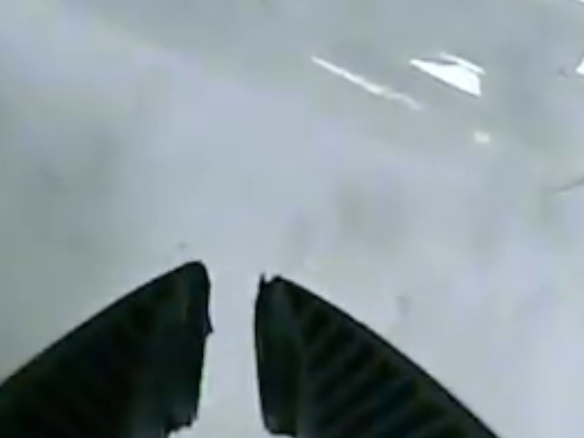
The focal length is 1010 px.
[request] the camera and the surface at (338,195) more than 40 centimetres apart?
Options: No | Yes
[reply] No
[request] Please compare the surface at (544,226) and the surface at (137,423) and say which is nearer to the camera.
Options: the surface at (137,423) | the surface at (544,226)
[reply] the surface at (137,423)
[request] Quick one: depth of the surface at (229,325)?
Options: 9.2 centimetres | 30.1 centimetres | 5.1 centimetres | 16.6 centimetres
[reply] 16.6 centimetres
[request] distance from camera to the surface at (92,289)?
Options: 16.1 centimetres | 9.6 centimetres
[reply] 16.1 centimetres
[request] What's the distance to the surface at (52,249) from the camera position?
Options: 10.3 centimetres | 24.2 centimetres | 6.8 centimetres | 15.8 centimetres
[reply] 15.8 centimetres
